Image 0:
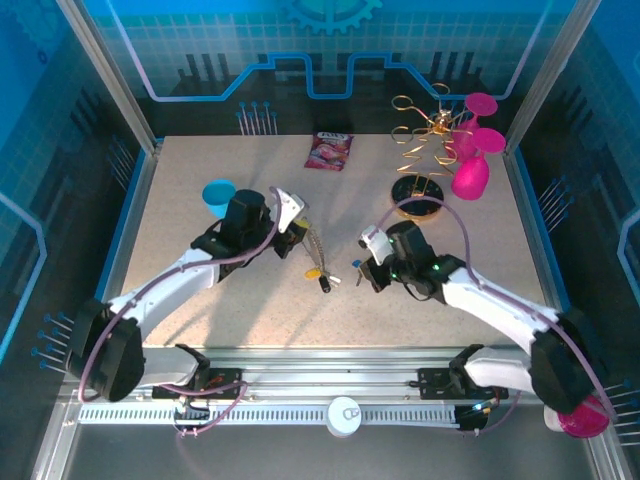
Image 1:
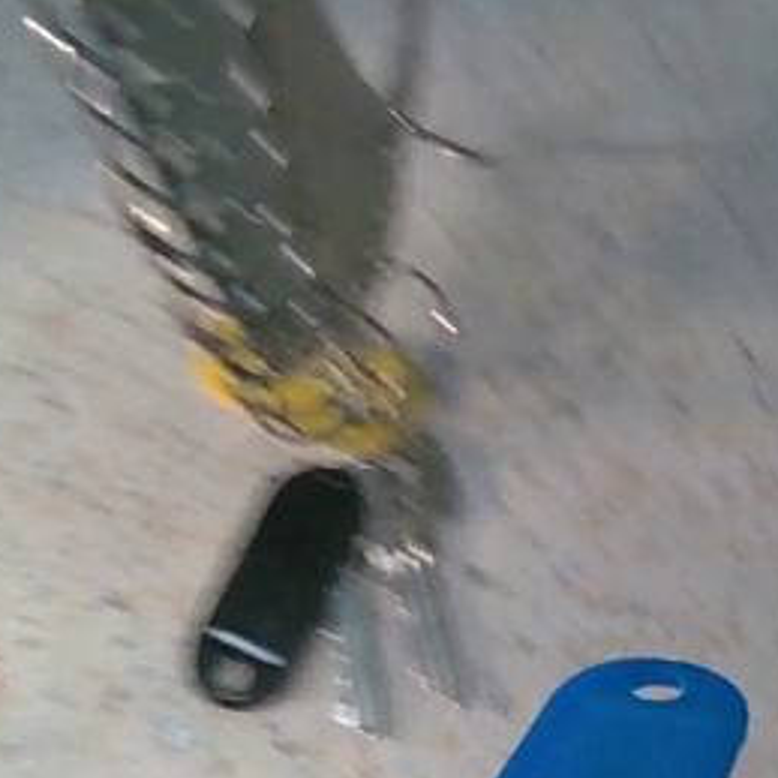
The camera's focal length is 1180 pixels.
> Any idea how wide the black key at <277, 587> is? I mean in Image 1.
About 0.8 in across.
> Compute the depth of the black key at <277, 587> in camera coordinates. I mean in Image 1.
Depth: 8.5 in.
